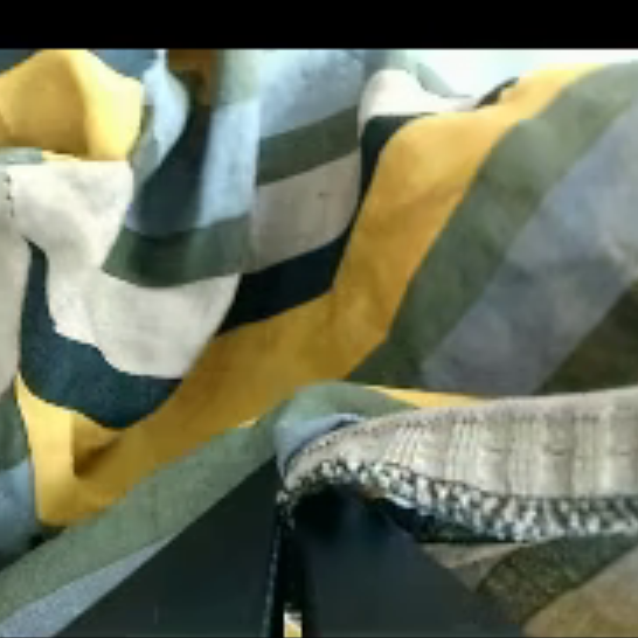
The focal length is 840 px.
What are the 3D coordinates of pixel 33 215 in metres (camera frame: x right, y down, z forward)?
(-0.052, -0.019, 0.152)

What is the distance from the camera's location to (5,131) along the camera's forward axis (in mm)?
156

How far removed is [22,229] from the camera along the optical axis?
154 mm

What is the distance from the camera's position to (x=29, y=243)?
0.157m

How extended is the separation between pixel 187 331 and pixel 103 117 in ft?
0.172

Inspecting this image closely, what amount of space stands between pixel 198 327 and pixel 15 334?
41mm

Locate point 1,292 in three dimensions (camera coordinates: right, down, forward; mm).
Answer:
(-61, -5, 160)

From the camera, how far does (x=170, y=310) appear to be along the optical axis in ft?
0.603

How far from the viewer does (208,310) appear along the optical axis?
18.9 cm

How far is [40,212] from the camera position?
15.2 centimetres

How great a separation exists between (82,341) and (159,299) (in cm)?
2.2

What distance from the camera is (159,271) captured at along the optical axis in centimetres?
18.3

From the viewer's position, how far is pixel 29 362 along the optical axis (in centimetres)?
16.4

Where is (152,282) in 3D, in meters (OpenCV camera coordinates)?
(-0.036, -0.008, 0.182)

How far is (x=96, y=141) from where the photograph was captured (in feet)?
0.506
